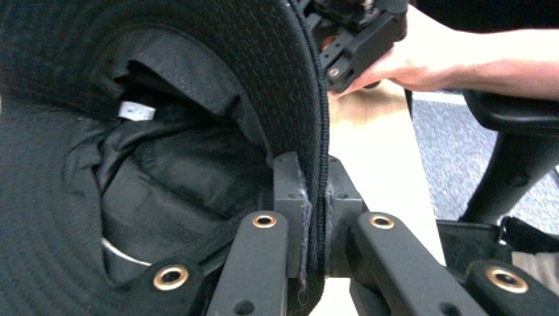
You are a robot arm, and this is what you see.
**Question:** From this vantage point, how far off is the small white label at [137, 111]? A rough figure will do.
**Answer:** Approx. 28 cm

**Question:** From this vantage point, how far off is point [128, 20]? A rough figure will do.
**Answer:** Approx. 21 cm

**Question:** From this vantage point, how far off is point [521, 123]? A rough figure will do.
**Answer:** Approx. 30 cm

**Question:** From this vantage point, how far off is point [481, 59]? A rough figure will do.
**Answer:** Approx. 26 cm

